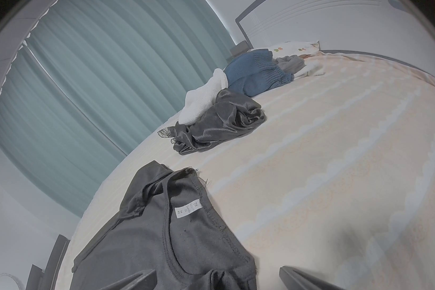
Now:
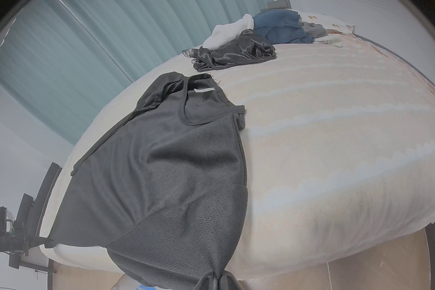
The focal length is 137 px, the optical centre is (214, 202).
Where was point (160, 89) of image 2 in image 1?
[139, 193]
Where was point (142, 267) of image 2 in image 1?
out of view
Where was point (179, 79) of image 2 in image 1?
[158, 178]
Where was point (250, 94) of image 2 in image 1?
[255, 210]
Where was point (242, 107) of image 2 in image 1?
[251, 255]
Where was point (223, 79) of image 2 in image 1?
[210, 172]
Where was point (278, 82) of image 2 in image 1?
[290, 174]
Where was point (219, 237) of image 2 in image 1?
out of view
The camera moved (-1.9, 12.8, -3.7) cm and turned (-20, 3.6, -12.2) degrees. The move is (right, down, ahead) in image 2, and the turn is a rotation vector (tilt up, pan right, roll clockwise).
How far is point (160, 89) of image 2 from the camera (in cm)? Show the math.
In image 1: (139, 193)
Lens distortion: too large to triangulate
Depth ≈ 24.5 cm
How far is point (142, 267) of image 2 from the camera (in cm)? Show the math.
In image 1: out of view, so can't triangulate
Depth ≈ 13.2 cm
